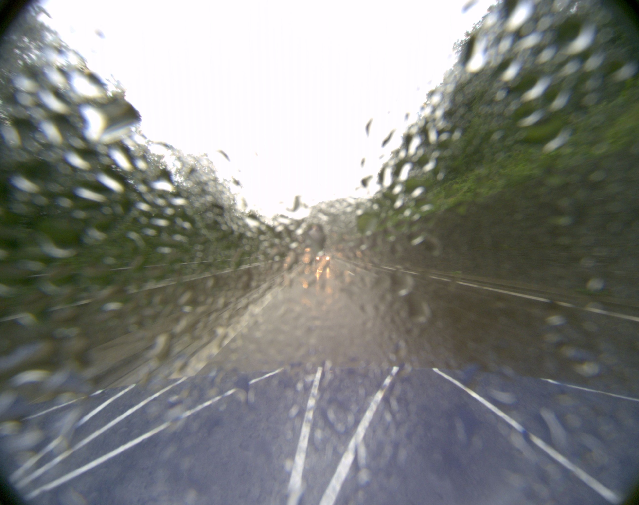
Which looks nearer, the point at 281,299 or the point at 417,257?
the point at 281,299

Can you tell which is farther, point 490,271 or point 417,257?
point 417,257

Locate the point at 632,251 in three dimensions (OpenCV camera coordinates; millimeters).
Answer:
(8102, -89, 5833)

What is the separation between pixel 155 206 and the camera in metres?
26.3

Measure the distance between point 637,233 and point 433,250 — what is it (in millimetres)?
10288

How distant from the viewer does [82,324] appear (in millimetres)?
3163

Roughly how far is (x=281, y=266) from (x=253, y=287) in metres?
9.82

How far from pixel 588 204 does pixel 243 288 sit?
12.6 metres

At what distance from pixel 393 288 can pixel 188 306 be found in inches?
298

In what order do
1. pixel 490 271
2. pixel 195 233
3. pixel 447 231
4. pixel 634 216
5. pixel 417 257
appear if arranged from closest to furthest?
pixel 634 216, pixel 490 271, pixel 447 231, pixel 417 257, pixel 195 233

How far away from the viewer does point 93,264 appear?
849 centimetres

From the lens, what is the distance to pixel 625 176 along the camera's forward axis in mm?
6494

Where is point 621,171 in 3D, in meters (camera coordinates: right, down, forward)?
(8.88, -2.45, 6.62)

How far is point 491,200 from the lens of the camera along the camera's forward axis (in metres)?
11.9

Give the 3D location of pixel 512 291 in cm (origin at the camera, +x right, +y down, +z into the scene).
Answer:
(689, 130, 804)

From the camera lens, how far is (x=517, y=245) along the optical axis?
30.5ft

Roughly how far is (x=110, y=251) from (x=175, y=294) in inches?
227

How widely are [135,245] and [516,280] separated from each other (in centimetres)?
1730

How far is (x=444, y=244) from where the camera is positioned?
1504 cm

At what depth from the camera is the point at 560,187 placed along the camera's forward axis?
8.36m

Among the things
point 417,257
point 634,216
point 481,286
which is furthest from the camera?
point 417,257

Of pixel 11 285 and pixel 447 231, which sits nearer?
pixel 11 285

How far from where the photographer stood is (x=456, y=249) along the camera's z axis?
1344 centimetres
